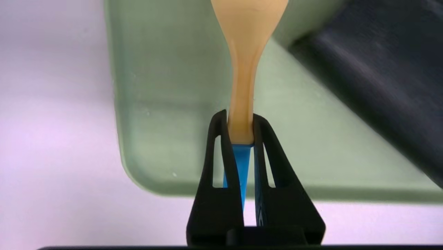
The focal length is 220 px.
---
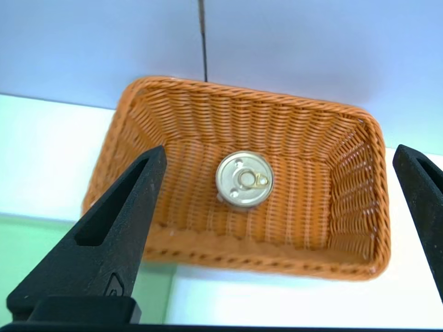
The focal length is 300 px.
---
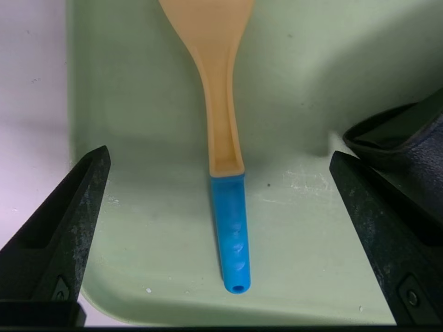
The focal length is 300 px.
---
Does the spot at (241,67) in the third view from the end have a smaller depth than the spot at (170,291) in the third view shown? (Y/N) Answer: Y
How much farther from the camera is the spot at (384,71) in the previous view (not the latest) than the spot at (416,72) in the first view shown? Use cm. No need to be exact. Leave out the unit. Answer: 17
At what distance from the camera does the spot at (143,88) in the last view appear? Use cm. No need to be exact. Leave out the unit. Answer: 12
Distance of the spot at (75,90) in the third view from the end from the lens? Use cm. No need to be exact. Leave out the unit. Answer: 16
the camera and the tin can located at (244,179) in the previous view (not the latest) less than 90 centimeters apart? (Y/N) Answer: Y
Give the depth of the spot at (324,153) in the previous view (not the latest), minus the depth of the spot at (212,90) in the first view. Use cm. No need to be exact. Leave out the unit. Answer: 22
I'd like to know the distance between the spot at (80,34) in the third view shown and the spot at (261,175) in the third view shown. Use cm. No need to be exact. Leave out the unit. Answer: 10
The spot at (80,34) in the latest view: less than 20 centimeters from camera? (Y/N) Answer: Y
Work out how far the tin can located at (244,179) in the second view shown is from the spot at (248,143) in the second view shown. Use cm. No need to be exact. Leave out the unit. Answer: 7
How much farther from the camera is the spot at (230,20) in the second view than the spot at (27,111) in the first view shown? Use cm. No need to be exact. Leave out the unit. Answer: 11
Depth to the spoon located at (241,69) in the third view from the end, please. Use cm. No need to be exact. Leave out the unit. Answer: 12
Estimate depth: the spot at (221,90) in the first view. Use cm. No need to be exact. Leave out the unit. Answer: 16
